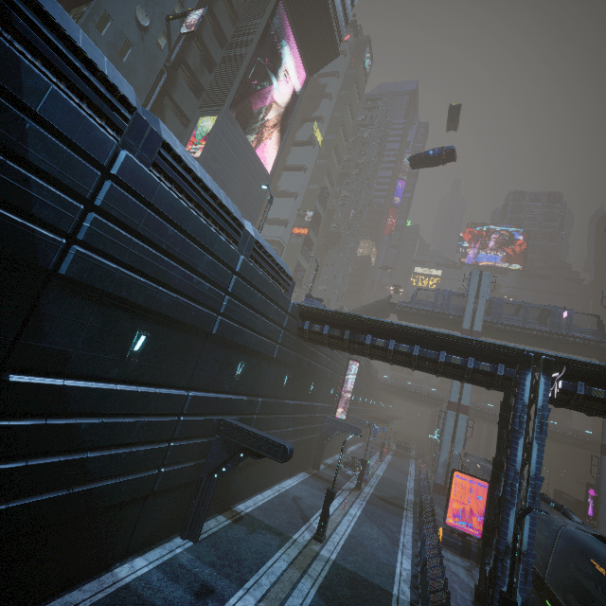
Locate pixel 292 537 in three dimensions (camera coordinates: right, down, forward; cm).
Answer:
(-56, 1195, 1545)

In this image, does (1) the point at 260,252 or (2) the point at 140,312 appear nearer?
(2) the point at 140,312

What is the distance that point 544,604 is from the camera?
1385cm

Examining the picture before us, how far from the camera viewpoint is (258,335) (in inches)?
614

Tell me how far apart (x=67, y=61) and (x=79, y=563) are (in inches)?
535

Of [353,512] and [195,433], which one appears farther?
[353,512]

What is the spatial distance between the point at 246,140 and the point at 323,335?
2119 centimetres

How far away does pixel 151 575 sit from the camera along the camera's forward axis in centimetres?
1030

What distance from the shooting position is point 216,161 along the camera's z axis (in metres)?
25.8

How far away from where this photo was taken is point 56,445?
764cm

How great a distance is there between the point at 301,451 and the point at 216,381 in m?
15.9

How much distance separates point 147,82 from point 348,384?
33948 mm

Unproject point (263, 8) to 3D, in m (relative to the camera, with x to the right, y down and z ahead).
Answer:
(-3.69, -27.59, 28.44)

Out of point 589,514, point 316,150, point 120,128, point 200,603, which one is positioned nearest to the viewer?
point 120,128

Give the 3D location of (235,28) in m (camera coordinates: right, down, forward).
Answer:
(-6.47, -26.19, 28.95)

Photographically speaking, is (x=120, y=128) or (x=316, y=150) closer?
(x=120, y=128)

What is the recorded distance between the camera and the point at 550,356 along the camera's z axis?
1463 centimetres

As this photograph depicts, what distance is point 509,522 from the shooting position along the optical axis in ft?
43.3

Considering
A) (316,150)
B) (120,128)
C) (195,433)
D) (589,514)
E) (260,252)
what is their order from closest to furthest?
(120,128)
(195,433)
(260,252)
(589,514)
(316,150)

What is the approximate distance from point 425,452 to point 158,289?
7648 centimetres

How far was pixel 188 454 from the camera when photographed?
1232 cm

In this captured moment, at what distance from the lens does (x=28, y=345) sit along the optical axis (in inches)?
272

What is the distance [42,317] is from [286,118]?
40.9m
